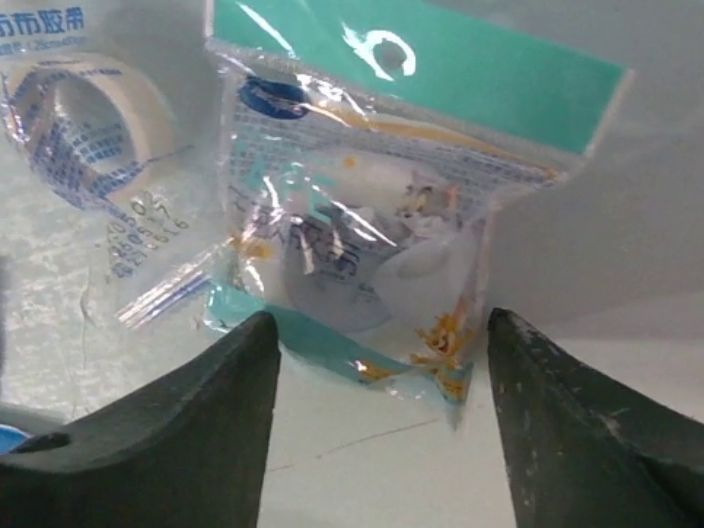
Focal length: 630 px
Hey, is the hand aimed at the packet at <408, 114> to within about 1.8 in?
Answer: No.
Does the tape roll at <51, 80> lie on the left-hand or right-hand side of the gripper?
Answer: Left.
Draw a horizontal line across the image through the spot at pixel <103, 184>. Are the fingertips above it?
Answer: No.
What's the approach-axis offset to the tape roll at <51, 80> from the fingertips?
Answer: Approximately 1.2 in.
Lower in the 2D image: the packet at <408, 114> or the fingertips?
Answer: The fingertips.
